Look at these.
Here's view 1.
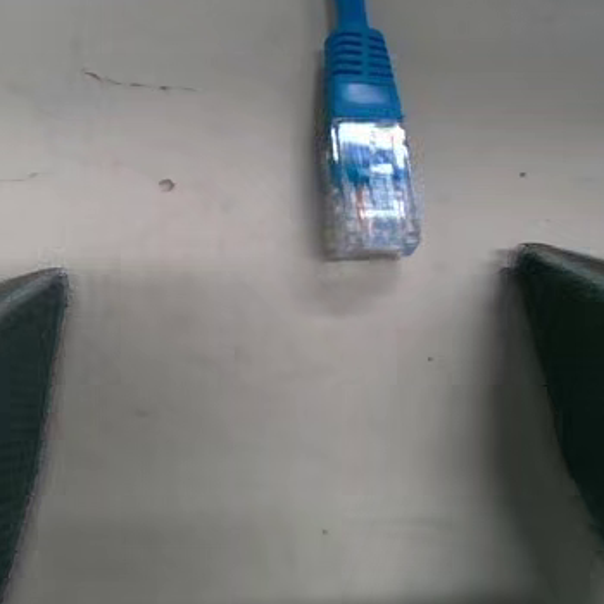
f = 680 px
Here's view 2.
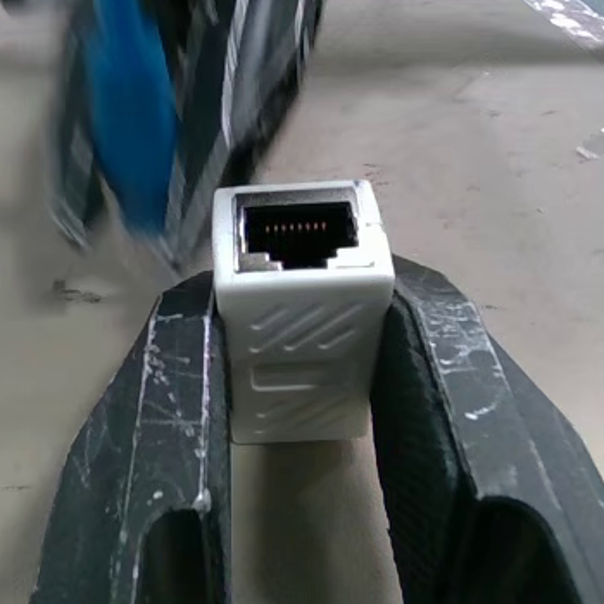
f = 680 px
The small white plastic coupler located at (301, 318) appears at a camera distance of 0.08m.
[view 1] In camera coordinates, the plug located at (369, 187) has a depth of 0.10m.
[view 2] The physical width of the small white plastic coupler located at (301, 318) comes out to 0.02m.
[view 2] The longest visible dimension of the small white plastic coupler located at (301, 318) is 0.03m.
